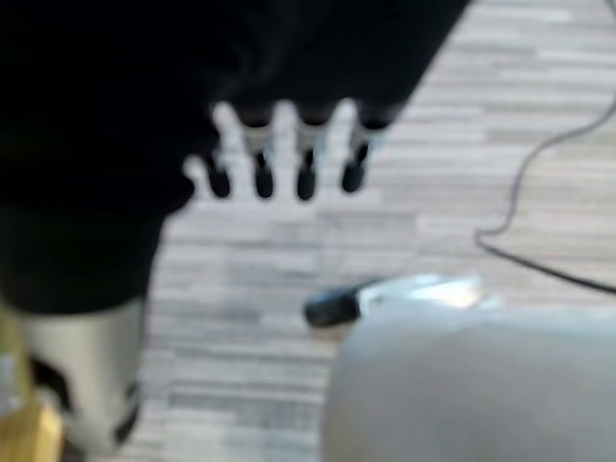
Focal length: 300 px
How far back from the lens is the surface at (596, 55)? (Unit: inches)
I'd estimate 26.8 in.
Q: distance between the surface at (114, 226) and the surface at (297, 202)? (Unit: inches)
Approximately 22.9 in.
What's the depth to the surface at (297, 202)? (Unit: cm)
About 64.1 cm from the camera.
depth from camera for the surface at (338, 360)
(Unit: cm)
Somewhere near 17.1 cm.
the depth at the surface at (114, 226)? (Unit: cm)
6.9 cm, roughly.
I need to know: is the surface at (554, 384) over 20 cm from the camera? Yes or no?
No.
